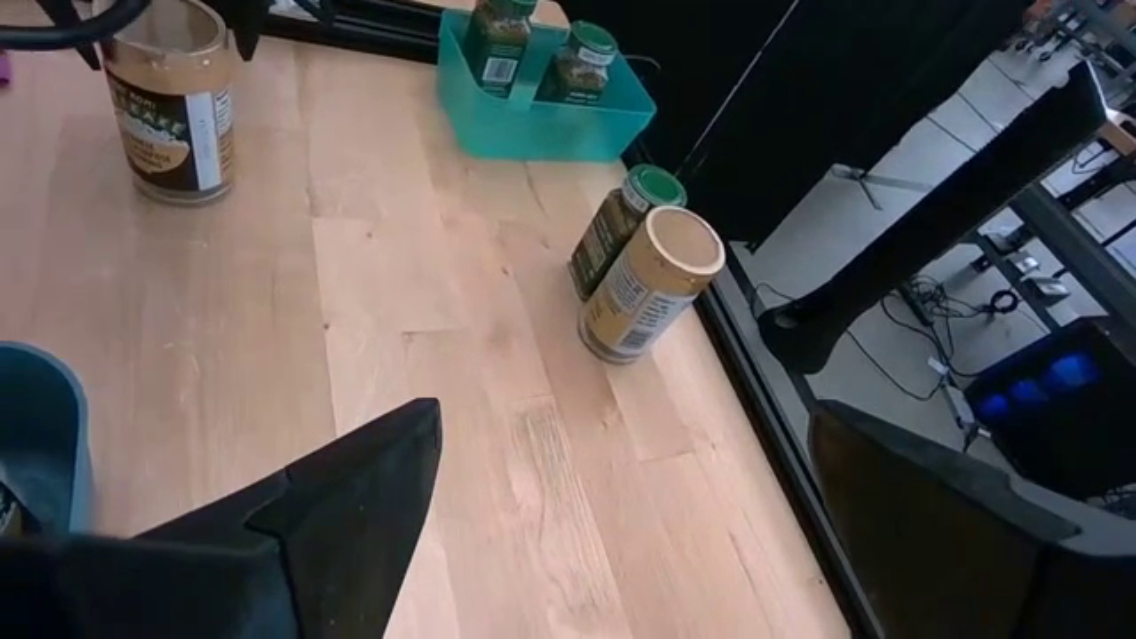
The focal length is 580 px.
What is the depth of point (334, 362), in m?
0.348
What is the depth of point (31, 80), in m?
0.378
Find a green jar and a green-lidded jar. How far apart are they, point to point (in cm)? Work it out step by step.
Green jar: pixel (499, 32), depth ~ 49.3 cm
Green-lidded jar: pixel (652, 189), depth ~ 39.4 cm
Gap across the image ~ 19.6 cm
Depth gap = 49.3 - 39.4 = 9.9 cm
Straight-line distance = sqrt(gap across the image**2 + depth gap**2) = sqrt(19.6**2 + 9.9**2) = 22.0 cm
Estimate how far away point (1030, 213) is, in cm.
210.3
